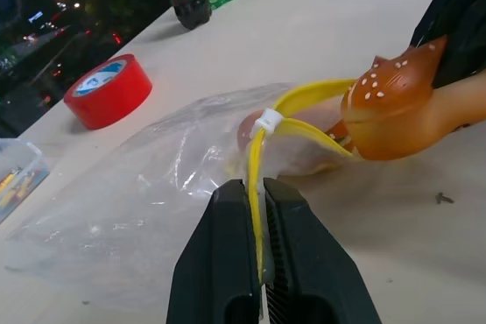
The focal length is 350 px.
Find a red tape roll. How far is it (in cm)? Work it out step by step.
Location: (114, 89)
Edges: (75, 115), (143, 70)
Span in the image = √((143 − 75)² + (115 − 70)²) = 82 px
Physical span ≈ 10.1 cm
Depth = focal length × physical span ÷ span in the image = 350 × 10.1 ÷ 82 = 43.1 cm
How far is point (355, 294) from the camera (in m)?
0.06
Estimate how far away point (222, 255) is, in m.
0.07
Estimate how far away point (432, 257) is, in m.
0.15
